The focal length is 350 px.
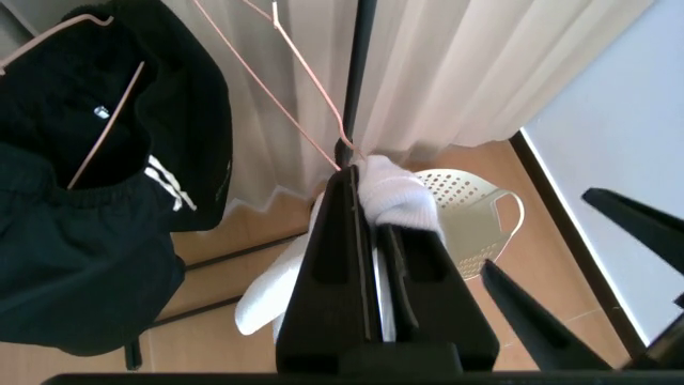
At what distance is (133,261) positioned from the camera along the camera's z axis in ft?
1.815

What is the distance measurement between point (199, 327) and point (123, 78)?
3.472ft

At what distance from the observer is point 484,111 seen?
4.310 feet

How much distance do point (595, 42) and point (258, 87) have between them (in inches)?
40.29

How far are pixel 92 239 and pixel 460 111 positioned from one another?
115.5 centimetres

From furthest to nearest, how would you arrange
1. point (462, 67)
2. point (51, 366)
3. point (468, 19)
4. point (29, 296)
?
1. point (51, 366)
2. point (462, 67)
3. point (468, 19)
4. point (29, 296)

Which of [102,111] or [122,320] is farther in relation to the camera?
[122,320]

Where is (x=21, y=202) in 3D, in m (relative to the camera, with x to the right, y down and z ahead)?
(-0.322, 0.011, 0.356)

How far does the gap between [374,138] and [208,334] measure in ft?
3.033

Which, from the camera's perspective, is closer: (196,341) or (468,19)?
(468,19)

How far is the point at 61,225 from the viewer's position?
38.6 cm

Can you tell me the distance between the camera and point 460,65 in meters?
0.968

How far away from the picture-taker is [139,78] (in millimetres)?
472

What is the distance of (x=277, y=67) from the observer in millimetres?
775

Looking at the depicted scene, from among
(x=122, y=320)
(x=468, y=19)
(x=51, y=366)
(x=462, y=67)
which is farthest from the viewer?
(x=51, y=366)

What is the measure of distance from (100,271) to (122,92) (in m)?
0.231

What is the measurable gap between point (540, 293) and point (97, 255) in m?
1.499

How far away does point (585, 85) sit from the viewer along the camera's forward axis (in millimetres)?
1227

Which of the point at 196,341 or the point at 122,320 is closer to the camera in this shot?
the point at 122,320

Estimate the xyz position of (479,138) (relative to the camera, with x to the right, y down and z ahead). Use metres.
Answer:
(0.634, -0.241, 1.578)

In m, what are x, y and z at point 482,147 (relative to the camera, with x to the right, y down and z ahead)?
(0.686, -0.214, 1.669)

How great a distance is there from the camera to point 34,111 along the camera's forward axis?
0.381m

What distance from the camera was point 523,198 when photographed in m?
1.568
